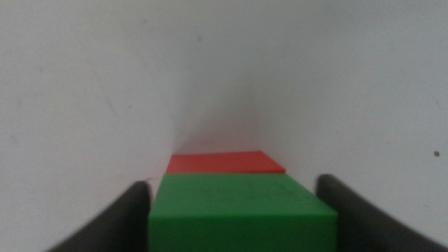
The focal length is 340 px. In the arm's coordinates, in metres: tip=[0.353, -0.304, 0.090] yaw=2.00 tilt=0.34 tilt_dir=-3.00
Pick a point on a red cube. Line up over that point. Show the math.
Red cube: pixel (223, 163)
Going straight down, the gripper lands at: (237, 199)
Gap right in the picture ≈ 0.000 m
Gap up in the picture ≈ 0.003 m
Picture right, in the arm's axes = (cos(yaw), sin(yaw)) = (cos(2.00), sin(2.00)) = (-0.416, 0.909)
Picture up, in the arm's axes = (-sin(yaw), cos(yaw)) = (-0.909, -0.416)
Move = gap right · picture right + gap up · picture up = 0.000 · (-0.416, 0.909) + 0.003 · (-0.909, -0.416) = (-0.003, -0.001) m
Target = tip + move = (0.353, -0.304) + (-0.003, -0.001) = (0.350, -0.305) m
Distance to move = √((-0.003)² + (-0.001)²) = 0.003 m
Lined up before the move (within 0.02 m)? 0.003 < 0.02, so yes
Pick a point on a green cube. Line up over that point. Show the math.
Green cube: pixel (238, 211)
Going straight down, the gripper lands at: (237, 199)
Gap right in the picture ≈ -0.003 m
Gap up in the picture ≈ 0.003 m
Picture right, in the arm's axes = (cos(yaw), sin(yaw)) = (cos(2.00), sin(2.00)) = (-0.416, 0.909)
Picture up, in the arm's axes = (-sin(yaw), cos(yaw)) = (-0.909, -0.416)
Move = gap right · picture right + gap up · picture up = -0.003 · (-0.416, 0.909) + 0.003 · (-0.909, -0.416) = (-0.001, -0.004) m
Target = tip + move = (0.353, -0.304) + (-0.001, -0.004) = (0.352, -0.308) m
Distance to move = √((-0.001)² + (-0.004)²) = 0.004 m
Lined up before the move (within 0.02 m)? 0.004 < 0.02, so yes
